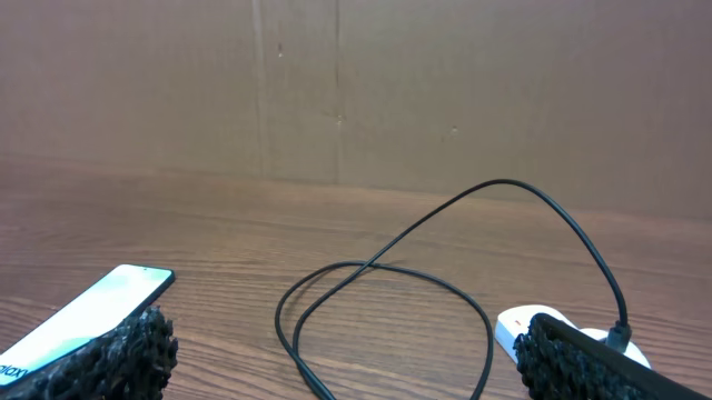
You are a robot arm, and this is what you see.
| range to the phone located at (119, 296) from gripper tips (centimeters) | 37.3 |
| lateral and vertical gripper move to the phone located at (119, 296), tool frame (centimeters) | left 24.3, down 17.5 |
